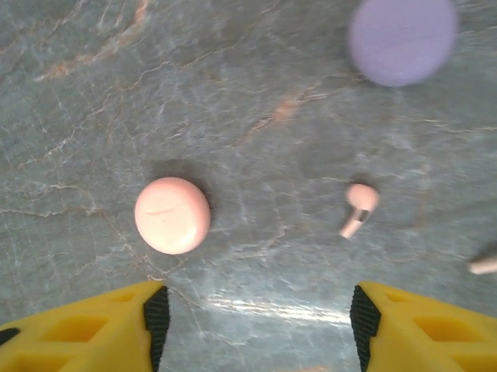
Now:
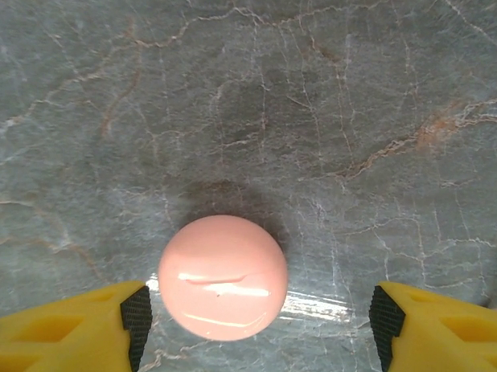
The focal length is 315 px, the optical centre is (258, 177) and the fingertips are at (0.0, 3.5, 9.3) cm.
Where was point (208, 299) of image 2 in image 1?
[159, 224]
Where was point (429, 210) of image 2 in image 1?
[291, 161]
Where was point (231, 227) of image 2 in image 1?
[170, 181]
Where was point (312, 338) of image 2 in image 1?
[239, 259]
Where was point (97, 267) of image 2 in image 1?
[111, 222]
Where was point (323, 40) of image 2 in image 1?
[210, 70]
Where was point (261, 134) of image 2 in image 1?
[187, 128]
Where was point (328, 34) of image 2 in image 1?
[212, 67]
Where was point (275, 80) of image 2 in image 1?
[189, 97]
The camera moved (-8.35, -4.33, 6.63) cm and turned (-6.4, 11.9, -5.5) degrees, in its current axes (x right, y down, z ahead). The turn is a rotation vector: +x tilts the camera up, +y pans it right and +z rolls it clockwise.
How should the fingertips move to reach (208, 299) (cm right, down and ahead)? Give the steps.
Same point in image 1: (159, 224)
Lens distortion: small
Corrected for the turn = (159, 224) rotated by (6.4, -11.9, 5.5) degrees = (79, 177)
Disparity in x = 79 − 208 = -129 px
Pixels from centre = 79 − 258 = -179 px
Depth = (focal length × move right − pixels from centre × move ahead) ÷ disparity = (315 × (-8.35) − (-179) × 6.63) ÷ (-129) = (-2630.25 − (-1186.77)) ÷ (-129) = -1443.48 ÷ (-129) = 11.2 cm
Right of the camera = (x − centre x) × depth ÷ focal length = (208 − 258) × 11.2 ÷ 315 = -1.8 cm
Down from the camera = (y − centre y) × depth ÷ focal length = (299 − 177) × 11.2 ÷ 315 = 4.3 cm
From the fingertips = (right, down, depth) − fingertips = (-1.8, 4.3, 11.2) − (0.0, 3.5, 9.3) = (-1.8, 0.8, 1.9) cm
Between the fingers? maybe
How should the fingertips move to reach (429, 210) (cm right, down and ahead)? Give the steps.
Same point in image 1: (291, 161)
Lens distortion: small
Corrected for the turn = (291, 161) rotated by (6.4, -11.9, 5.5) degrees = (228, 125)
Disparity in x = 228 − 429 = -201 px
Pixels from centre = 228 − 258 = -30 px
Depth = (focal length × move right − pixels from centre × move ahead) ÷ disparity = (315 × (-8.35) − (-30) × 6.63) ÷ (-201) = (-2630.25 − (-198.9)) ÷ (-201) = -2431.35 ÷ (-201) = 12.1 cm
Right of the camera = (x − centre x) × depth ÷ focal length = (429 − 258) × 12.1 ÷ 315 = 6.6 cm
Down from the camera = (y − centre y) × depth ÷ focal length = (210 − 177) × 12.1 ÷ 315 = 1.3 cm
From the fingertips = (right, down, depth) − fingertips = (6.6, 1.3, 12.1) − (0.0, 3.5, 9.3) = (6.6, -2.2, 2.8) cm
Between the fingers? no
